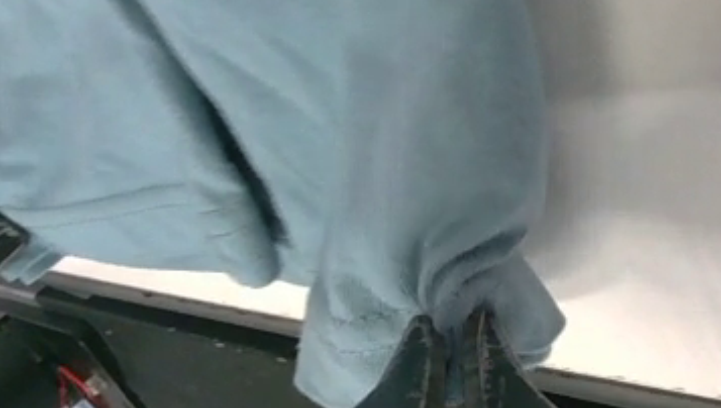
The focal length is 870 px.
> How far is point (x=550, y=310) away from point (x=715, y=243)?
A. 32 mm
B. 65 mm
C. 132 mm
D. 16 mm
A. 32 mm
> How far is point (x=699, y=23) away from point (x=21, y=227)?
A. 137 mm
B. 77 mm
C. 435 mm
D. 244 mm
D. 244 mm
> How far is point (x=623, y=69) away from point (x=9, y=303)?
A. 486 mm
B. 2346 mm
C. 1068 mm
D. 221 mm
A. 486 mm
